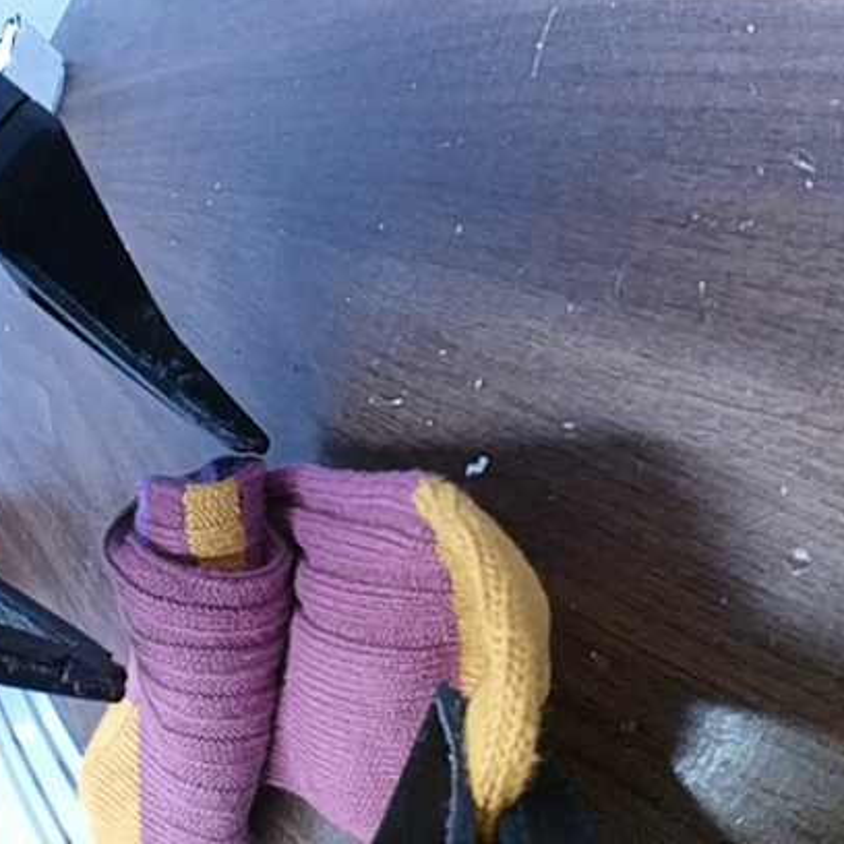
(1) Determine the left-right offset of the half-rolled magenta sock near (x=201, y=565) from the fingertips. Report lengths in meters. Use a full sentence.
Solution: The off-center distance of the half-rolled magenta sock near (x=201, y=565) from the gripper centerline is 0.05 metres left.
